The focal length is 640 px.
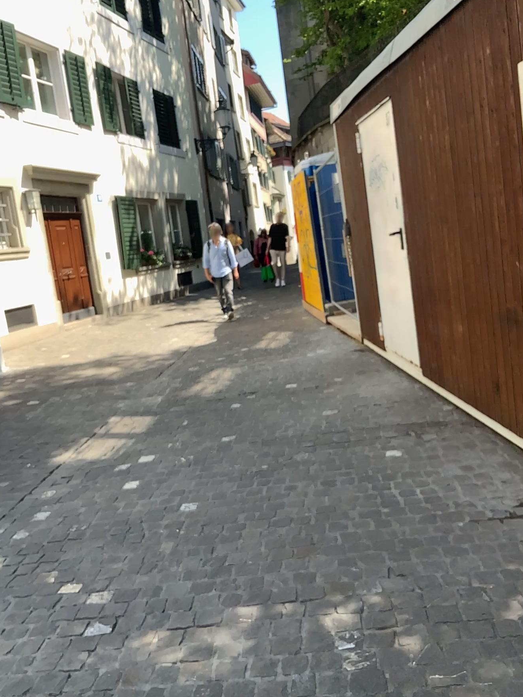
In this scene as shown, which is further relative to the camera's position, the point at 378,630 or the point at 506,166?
the point at 506,166

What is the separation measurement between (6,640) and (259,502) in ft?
4.42

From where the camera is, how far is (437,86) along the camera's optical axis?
3636 mm

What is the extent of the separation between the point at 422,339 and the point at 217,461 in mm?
1770

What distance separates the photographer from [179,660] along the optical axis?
7.14 feet

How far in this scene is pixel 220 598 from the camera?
2.51 meters

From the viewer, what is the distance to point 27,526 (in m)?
3.50

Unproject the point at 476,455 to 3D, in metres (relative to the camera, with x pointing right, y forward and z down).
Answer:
(1.18, 3.52, 0.59)

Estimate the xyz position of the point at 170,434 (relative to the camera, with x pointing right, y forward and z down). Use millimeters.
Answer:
(-684, 4807, 644)

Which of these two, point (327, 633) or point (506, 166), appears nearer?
point (327, 633)

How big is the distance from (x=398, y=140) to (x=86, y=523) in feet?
10.7

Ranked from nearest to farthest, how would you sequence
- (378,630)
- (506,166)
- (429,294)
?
(378,630) → (506,166) → (429,294)

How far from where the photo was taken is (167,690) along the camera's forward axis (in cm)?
204

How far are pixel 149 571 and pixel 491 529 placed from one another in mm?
1472

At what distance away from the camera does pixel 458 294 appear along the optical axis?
3822mm

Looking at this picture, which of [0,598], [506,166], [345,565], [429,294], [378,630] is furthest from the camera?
[429,294]

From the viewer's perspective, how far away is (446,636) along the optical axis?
2.08 metres

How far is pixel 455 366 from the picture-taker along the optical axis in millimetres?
4107

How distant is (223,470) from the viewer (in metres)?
3.90

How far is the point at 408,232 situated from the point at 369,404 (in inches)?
50.3

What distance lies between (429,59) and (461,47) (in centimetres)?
50

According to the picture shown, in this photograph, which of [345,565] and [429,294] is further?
[429,294]

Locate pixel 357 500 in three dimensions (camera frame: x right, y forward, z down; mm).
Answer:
(476, 3189, 752)
